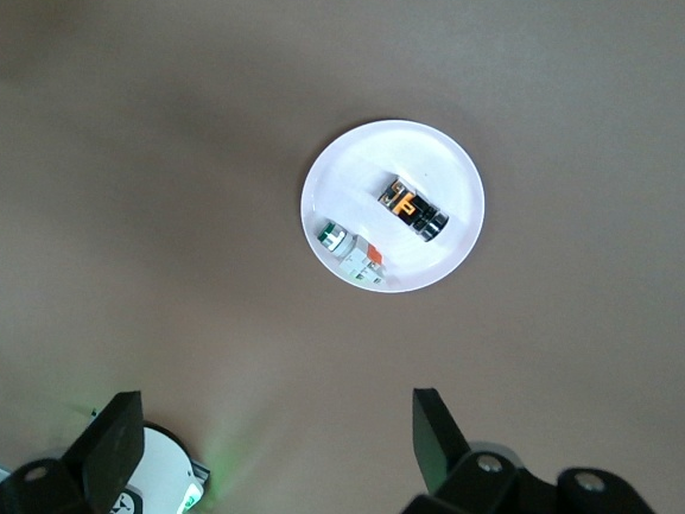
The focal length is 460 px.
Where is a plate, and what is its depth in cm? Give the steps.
Pixel: (346, 182)
Endpoints: (300, 206), (483, 206)
Size in pixels = 483 - 300 = 183 px
True size ≈ 18.6 cm
Depth = focal length × true size / size in pixels = 460 × 18.6 / 183 = 46.8 cm
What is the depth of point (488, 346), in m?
0.526
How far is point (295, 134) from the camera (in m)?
0.472
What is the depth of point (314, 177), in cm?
47.4
